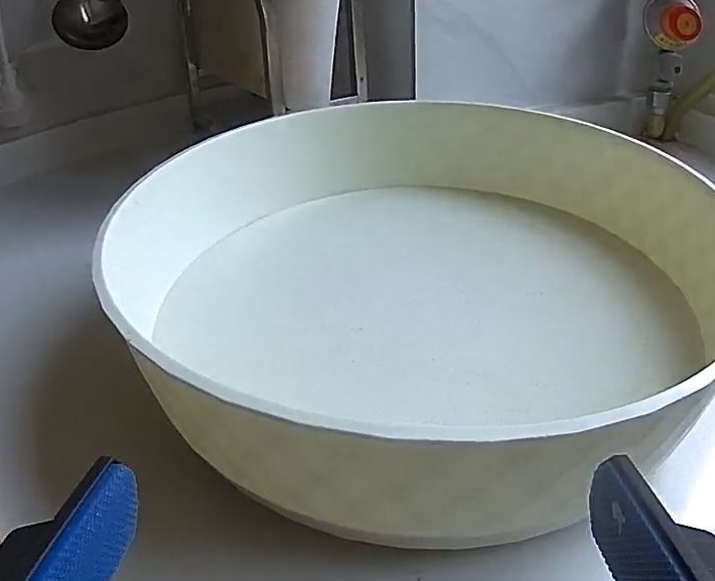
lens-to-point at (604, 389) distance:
23.8cm
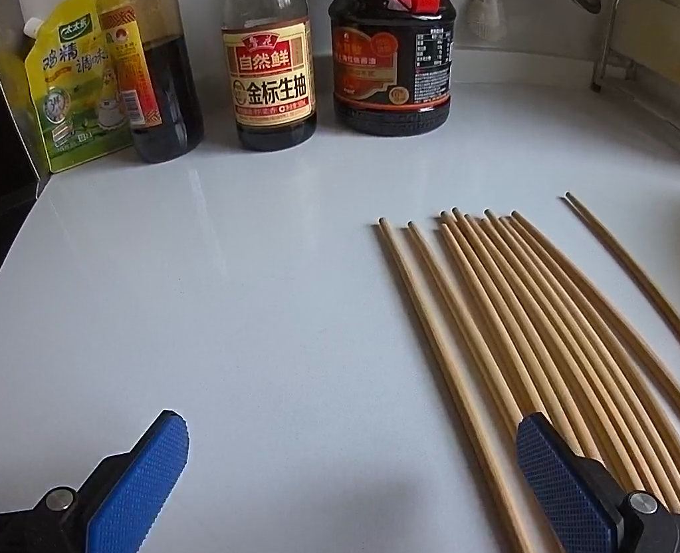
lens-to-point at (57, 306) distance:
20.6cm
